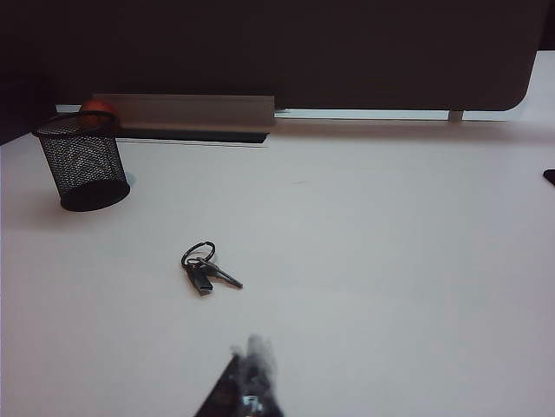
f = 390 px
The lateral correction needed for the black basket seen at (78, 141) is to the left.
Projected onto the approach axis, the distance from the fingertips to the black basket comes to 35.2 centimeters.
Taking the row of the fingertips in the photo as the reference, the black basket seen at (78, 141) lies above it.
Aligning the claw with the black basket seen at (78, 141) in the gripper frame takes 22.8 centimeters to the left and 8.8 centimeters down.
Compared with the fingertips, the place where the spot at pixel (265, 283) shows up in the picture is higher.
